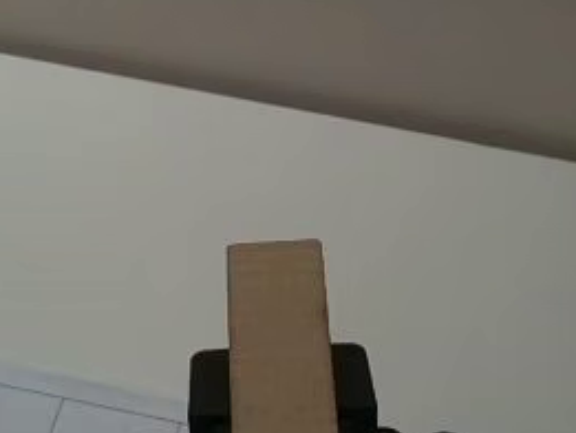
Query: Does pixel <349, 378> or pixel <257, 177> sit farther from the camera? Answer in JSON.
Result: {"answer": "pixel <257, 177>"}
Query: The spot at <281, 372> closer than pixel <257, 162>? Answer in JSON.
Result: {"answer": true}
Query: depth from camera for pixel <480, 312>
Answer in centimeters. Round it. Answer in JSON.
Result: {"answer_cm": 34}
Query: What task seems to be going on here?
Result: The robot or hand-held gripper seems to be carrying or positioning a plain tan piece.
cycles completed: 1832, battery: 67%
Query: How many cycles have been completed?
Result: 1832 cycles
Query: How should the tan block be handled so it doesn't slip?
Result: Keep a firm, steady grip on its sides and move it smoothly.
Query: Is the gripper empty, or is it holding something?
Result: It is holding something.
